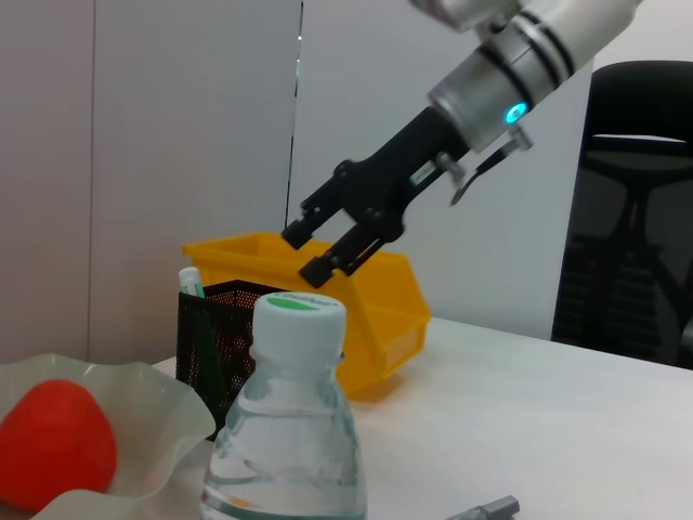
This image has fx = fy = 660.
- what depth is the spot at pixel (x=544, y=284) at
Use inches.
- 35.0 in.
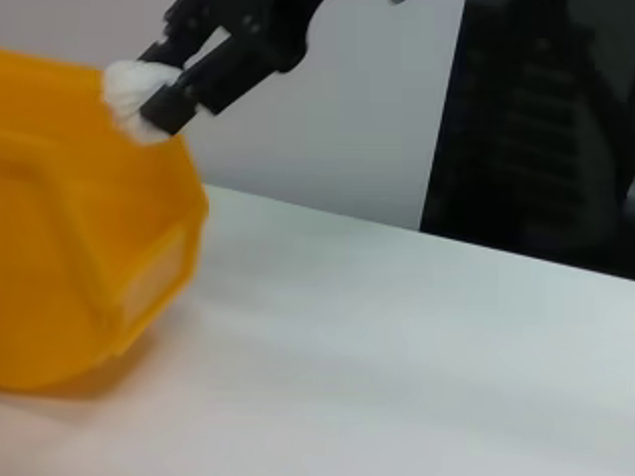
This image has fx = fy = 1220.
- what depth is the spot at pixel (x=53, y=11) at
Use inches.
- 33.7 in.
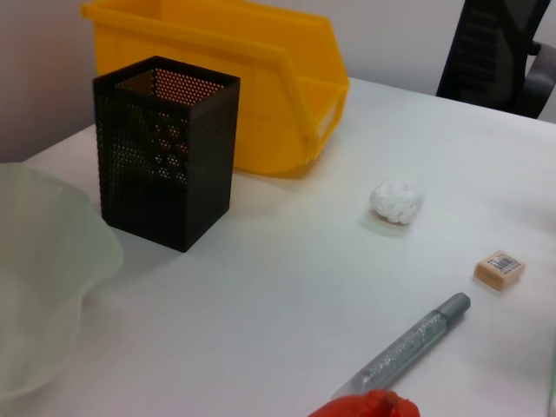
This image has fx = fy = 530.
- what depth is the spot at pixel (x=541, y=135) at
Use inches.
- 25.7 in.
